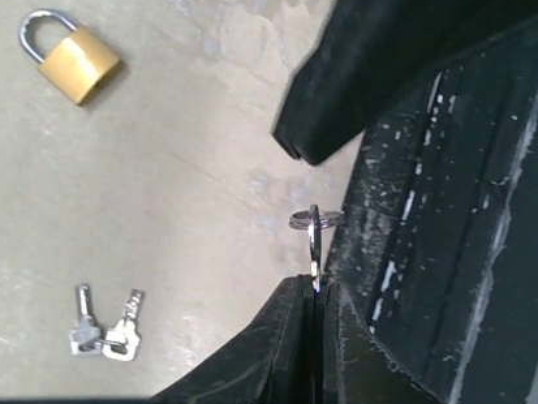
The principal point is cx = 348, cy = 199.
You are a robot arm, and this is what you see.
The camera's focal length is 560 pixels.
[request] Output the position of the padlock relative to the camera: x, y, z in centimetres, axes x right, y down, z forward.
[reply] (-15.2, -7.7, 31.6)
[request] Relative to the camera, what is the 3D location of the key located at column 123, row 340? Give three values in centimetres along the axes x right, y down, z forward.
[reply] (-13.3, 8.3, 32.8)
